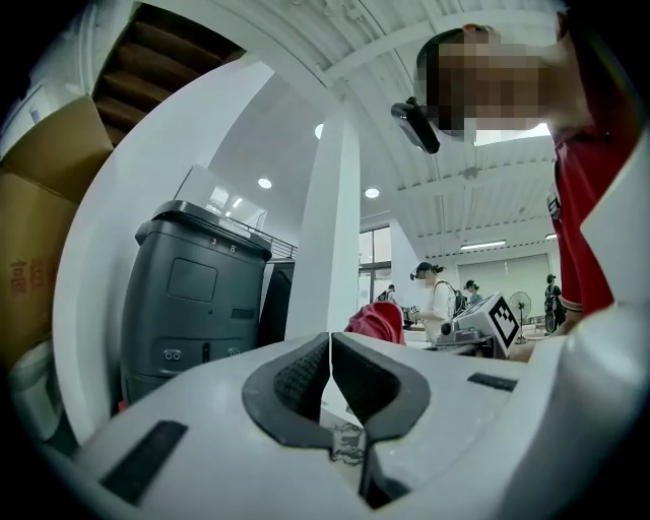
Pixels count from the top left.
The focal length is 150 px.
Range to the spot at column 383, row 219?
5.037 metres.
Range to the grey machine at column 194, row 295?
0.417 metres.
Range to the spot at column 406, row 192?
2.241 metres.
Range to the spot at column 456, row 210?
2.482 metres.
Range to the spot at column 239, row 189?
3.431 metres.
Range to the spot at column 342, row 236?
0.675 metres.
